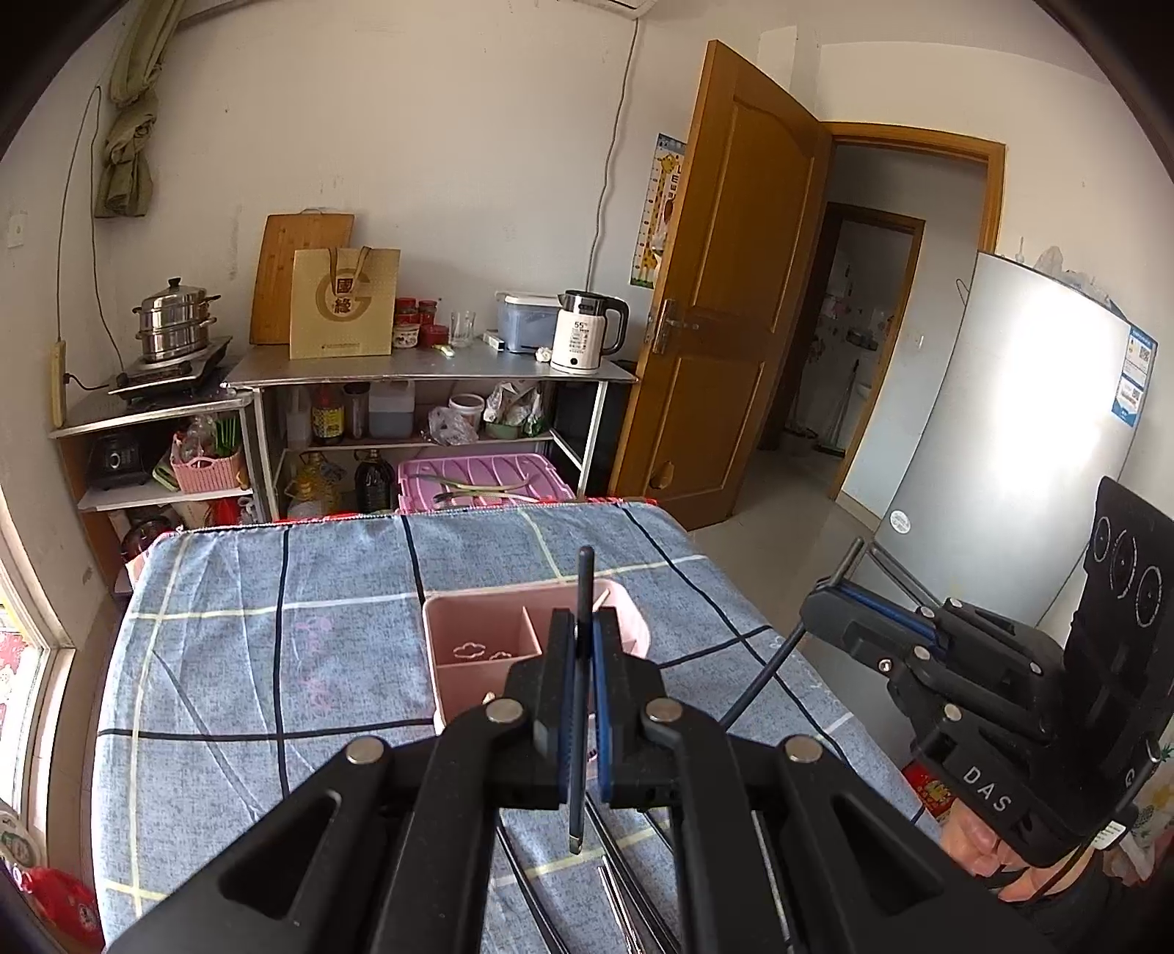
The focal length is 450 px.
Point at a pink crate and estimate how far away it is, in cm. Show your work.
Pixel: (540, 481)
Edge pixels: (400, 487), (558, 475)
Apparent size = √((558 - 400)² + (487 - 475)²) = 158 px
Physical size ≈ 53.2 cm
Distance = focal length · physical size / apparent size = 450 · 53.2 / 158 = 151.5 cm
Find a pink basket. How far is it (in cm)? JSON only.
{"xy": [205, 475], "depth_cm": 89.2}
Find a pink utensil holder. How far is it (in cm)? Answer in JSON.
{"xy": [503, 617], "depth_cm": 31.9}
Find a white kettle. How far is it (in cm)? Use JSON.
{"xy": [580, 329], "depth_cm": 121.1}
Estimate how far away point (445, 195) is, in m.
1.19
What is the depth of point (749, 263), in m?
1.36
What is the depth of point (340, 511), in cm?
147.0
